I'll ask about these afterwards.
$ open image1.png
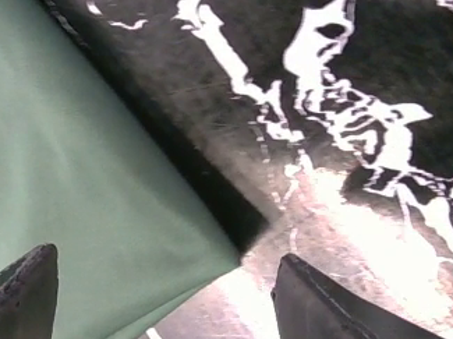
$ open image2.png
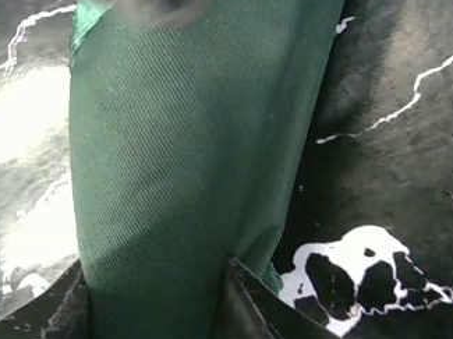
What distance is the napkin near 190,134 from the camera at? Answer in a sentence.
The napkin near 190,134 appears at a camera distance of 11.0 cm.
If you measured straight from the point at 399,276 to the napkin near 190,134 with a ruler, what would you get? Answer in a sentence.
The napkin near 190,134 lies at a distance from the point at 399,276 of about 6.0 cm.
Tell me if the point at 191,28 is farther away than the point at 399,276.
No
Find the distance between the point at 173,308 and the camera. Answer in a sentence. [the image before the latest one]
In camera coordinates, the point at 173,308 has a depth of 21.2 cm.
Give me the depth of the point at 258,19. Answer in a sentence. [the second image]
From where the picture was taken, the point at 258,19 is about 11.0 cm away.
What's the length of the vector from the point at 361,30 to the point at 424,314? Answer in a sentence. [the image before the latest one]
The point at 424,314 lies at a distance from the point at 361,30 of about 8.7 cm.
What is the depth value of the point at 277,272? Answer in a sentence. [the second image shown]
The distance from the camera to the point at 277,272 comes out to 14.7 cm.
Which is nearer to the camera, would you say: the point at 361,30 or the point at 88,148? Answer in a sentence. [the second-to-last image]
From the camera's viewpoint, the closer of the point at 361,30 and the point at 88,148 is the point at 361,30.
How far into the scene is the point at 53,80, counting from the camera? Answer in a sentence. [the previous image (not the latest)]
Measured from the camera, the point at 53,80 is 18.9 cm away.
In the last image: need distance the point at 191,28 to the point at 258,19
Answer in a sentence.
The 3D distance between the point at 191,28 and the point at 258,19 comes to 1.4 cm.
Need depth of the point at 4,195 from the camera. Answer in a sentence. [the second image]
The distance from the camera to the point at 4,195 is 20.9 cm.
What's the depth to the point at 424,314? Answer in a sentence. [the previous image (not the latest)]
Relative to the camera, the point at 424,314 sits at a depth of 17.2 cm.
